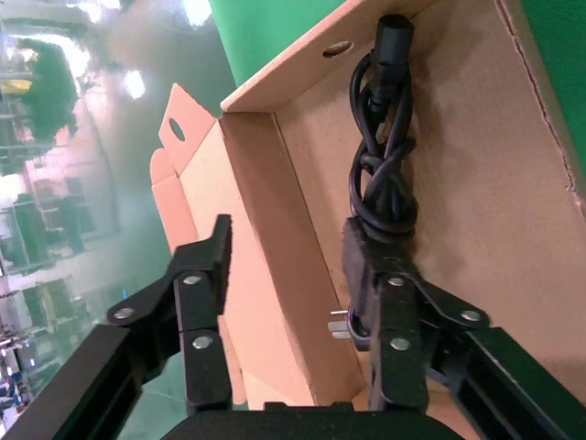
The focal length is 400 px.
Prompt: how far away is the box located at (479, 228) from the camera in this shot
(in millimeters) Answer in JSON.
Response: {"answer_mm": 226}

